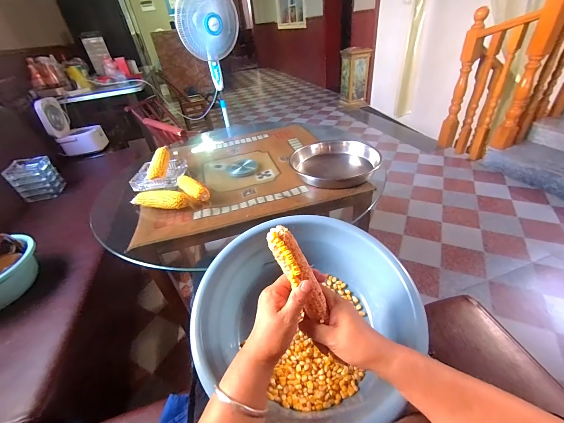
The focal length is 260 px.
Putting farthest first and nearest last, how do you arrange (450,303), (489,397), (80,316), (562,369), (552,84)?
(552,84), (562,369), (80,316), (450,303), (489,397)

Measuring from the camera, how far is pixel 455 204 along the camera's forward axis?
1.67m

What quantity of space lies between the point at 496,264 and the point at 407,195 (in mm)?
656

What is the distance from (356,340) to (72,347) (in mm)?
805

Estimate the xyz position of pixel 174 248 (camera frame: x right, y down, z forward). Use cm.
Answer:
(-26.7, 9.1, 64.6)

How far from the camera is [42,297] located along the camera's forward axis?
2.684 feet

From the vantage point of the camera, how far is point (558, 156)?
1546 mm

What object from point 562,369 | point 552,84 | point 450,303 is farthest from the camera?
point 552,84

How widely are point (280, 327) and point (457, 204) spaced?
175.8 centimetres

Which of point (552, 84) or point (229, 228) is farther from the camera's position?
point (552, 84)

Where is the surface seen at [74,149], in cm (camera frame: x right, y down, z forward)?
(-129.9, -38.5, 162.9)

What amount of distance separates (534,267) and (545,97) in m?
1.31

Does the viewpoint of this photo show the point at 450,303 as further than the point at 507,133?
No

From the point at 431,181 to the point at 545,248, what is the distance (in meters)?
0.74

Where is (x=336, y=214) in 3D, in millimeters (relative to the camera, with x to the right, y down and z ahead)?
(312, 16, 1478)

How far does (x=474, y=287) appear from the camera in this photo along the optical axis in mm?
1159

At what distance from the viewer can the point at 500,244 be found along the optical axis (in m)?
1.36

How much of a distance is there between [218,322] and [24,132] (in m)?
1.75

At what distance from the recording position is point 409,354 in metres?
0.31

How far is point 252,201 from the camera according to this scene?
0.75m

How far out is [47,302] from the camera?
2.659 feet

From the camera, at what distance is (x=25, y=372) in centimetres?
67.0

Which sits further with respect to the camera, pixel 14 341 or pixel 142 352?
pixel 142 352
